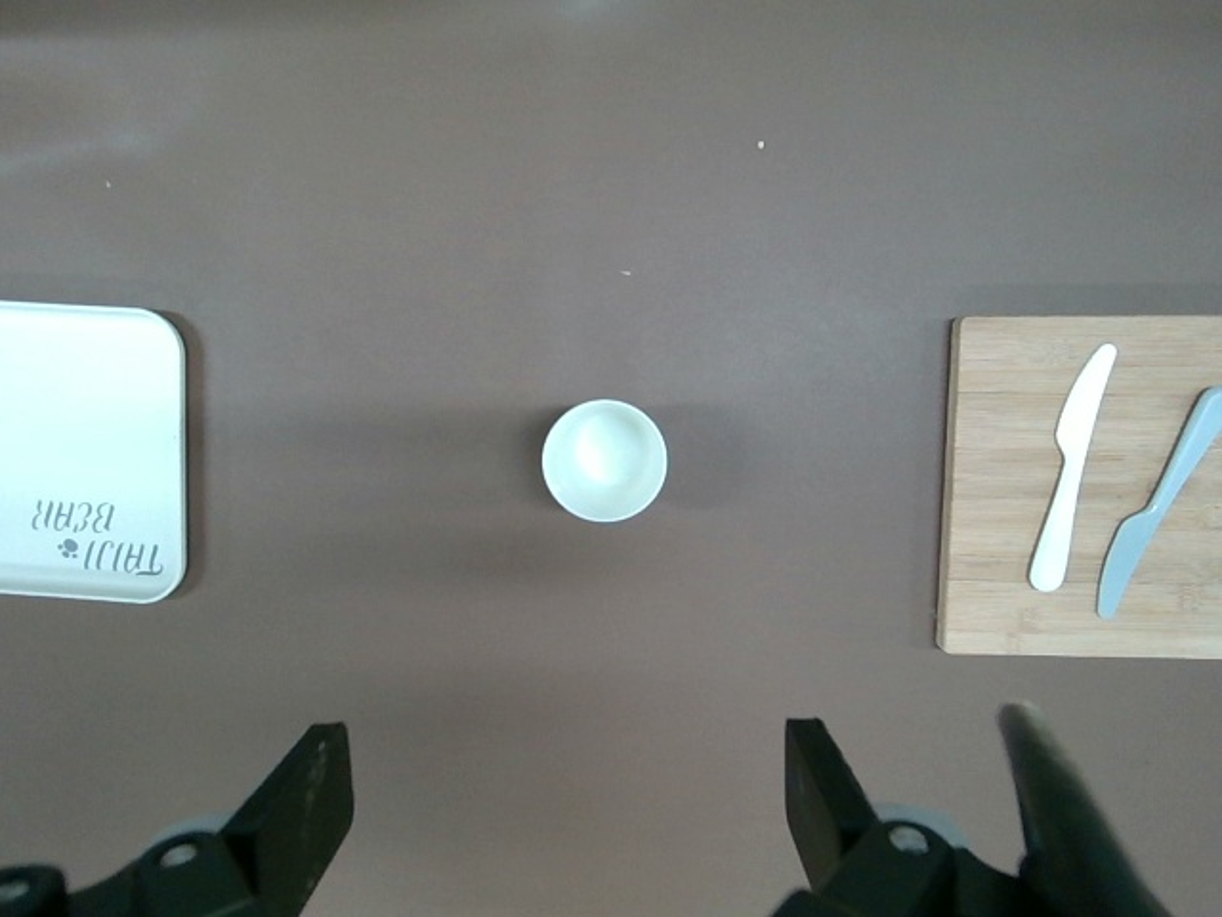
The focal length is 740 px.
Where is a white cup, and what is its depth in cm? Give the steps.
Pixel: (604, 449)
Edge pixels: (561, 417), (648, 504)
Span in pixels = √((648 - 561)² + (504 - 417)²) = 123 px
True span ≈ 7.9 cm
Distance from the camera = focal length · true span / span in pixels = 740 · 7.9 / 123 = 47.5 cm
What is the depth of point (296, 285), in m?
0.53
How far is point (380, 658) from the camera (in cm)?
56.2
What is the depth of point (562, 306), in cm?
52.6
